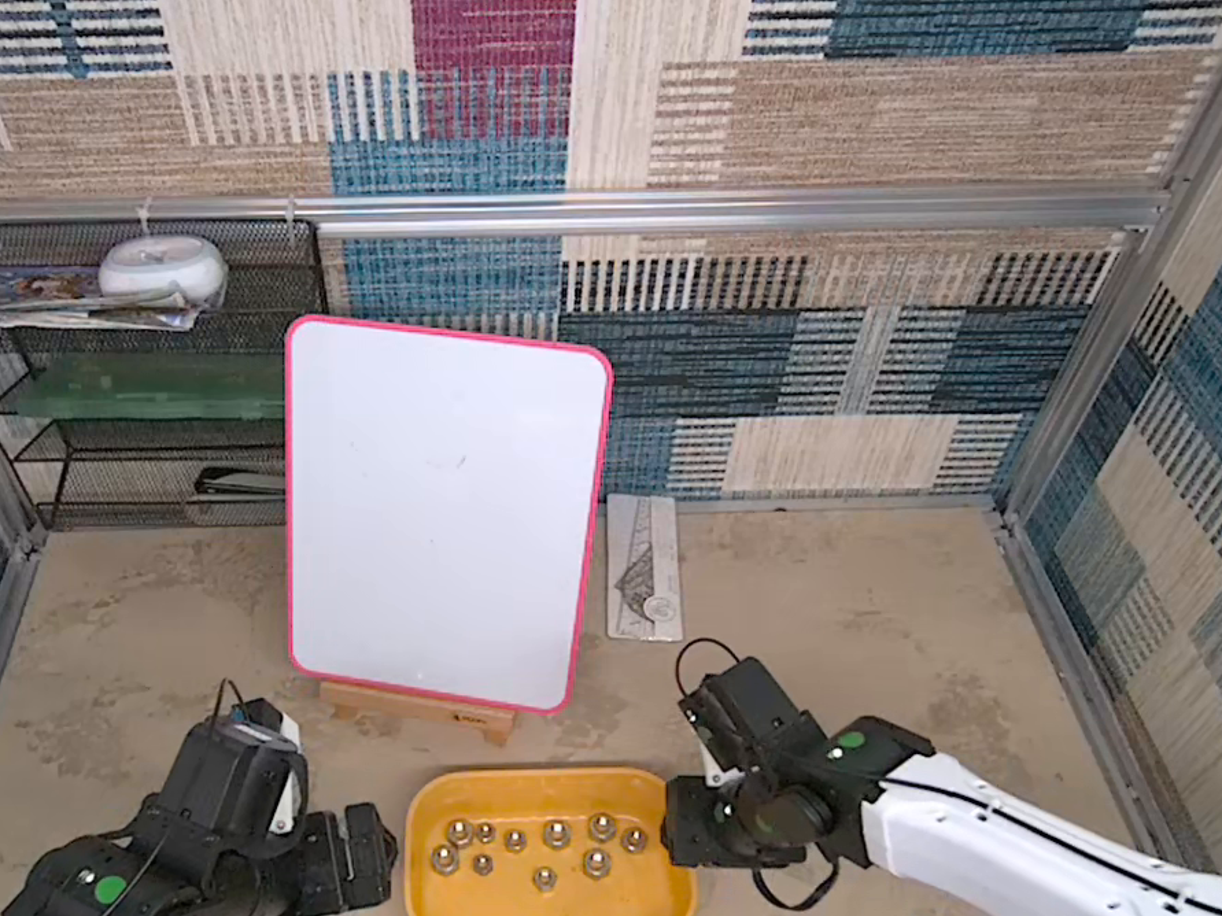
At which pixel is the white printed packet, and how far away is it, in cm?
(643, 525), 120.4 cm
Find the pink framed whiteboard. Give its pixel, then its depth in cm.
(436, 466), 90.8 cm
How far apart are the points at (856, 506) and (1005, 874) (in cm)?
79.2
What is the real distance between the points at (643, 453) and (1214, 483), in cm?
55.1
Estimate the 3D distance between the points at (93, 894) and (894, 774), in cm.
43.9
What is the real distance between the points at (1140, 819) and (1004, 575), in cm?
29.6
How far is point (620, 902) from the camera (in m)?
0.925
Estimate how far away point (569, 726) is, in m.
1.044
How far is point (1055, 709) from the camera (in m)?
1.062
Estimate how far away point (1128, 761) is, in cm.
106.4
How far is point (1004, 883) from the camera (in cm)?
52.8
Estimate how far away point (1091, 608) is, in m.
1.135
